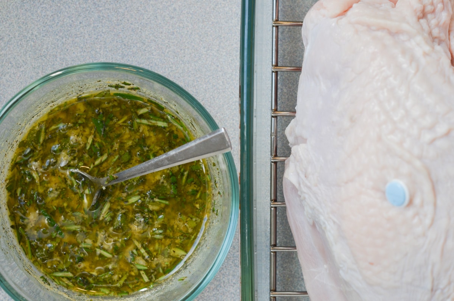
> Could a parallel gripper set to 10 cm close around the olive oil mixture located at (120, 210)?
no
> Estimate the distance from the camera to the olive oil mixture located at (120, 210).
roughly 41.5 cm
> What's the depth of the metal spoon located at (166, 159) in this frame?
roughly 38.0 cm
